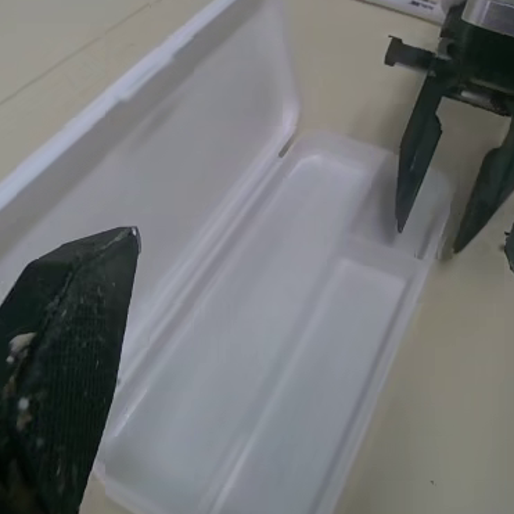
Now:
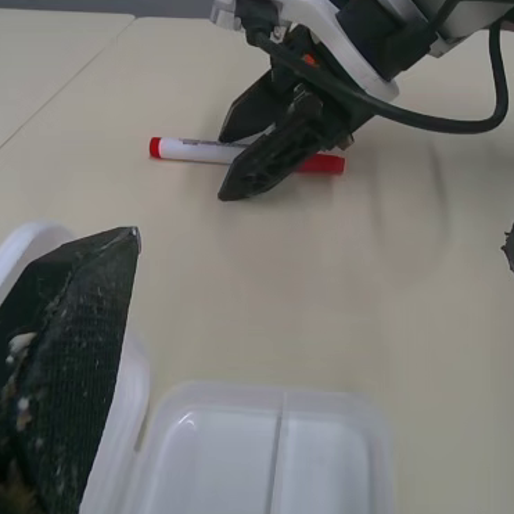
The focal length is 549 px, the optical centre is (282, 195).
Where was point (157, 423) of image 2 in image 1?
[294, 152]
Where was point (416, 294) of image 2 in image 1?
hidden
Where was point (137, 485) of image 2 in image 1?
[274, 178]
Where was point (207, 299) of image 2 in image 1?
[348, 95]
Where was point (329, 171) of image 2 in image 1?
hidden
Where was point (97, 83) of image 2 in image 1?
out of view
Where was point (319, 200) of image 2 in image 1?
hidden
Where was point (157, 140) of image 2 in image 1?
out of view
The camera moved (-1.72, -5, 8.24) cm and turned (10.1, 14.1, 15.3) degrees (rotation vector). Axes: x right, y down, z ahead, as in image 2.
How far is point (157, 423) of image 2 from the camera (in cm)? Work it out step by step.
Same point in image 1: (294, 152)
Lens distortion: small
With the camera's turn undone = (294, 152) rotated by (-10.1, -14.1, -15.3) degrees = (159, 265)
Shift in y = 265 - 423 = -158 px
Pixels from centre = 265 - 195 = 70 px
Depth = (focal length * move down - pixels from centre * move ahead) / shift = (549 * (-5) - 70 * 8.24) / (-158) = (-2745 - 576.8) / (-158) = -3321.8 / (-158) = 21.0 cm
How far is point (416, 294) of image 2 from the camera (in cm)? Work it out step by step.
Same point in image 1: hidden, so can't triangulate
Depth by eye: about 26.5 cm
